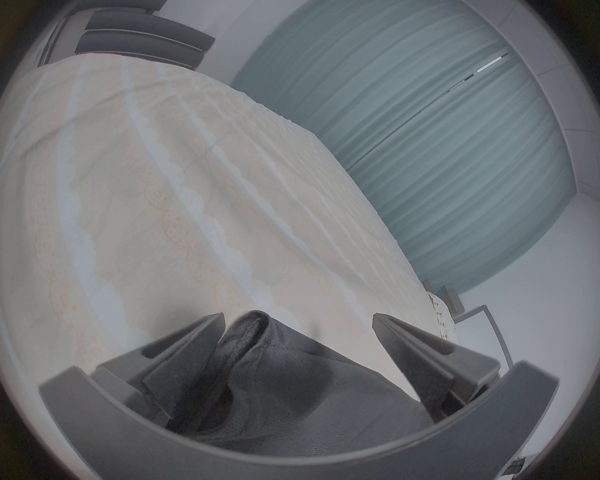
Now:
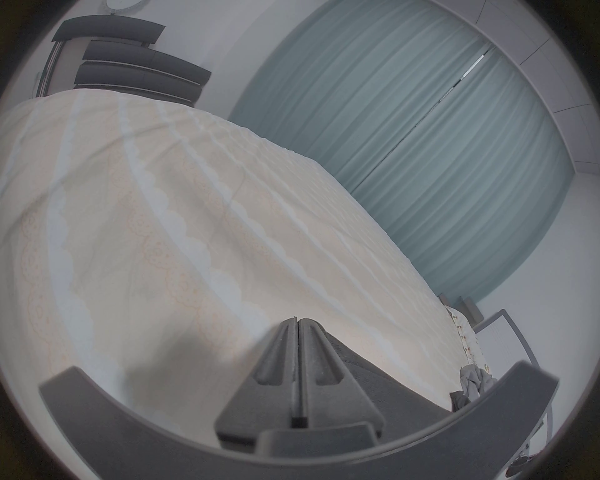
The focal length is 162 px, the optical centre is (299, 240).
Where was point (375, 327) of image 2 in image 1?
[341, 277]
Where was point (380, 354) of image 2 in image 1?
[342, 302]
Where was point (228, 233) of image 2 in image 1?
[205, 166]
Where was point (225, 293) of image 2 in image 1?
[191, 205]
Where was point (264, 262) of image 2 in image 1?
[234, 193]
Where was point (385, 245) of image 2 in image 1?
[371, 220]
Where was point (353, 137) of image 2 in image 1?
[355, 115]
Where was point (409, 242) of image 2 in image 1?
[400, 225]
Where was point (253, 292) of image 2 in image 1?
[218, 210]
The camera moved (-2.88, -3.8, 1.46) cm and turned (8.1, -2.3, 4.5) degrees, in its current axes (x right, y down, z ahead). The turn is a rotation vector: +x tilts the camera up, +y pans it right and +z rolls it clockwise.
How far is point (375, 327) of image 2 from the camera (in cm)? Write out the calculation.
Same point in image 1: (341, 277)
Lens distortion: too large to triangulate
Estimated depth ≈ 17.6 cm
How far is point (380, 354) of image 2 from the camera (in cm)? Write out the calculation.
Same point in image 1: (342, 302)
Lens distortion: too large to triangulate
Estimated depth ≈ 14.6 cm
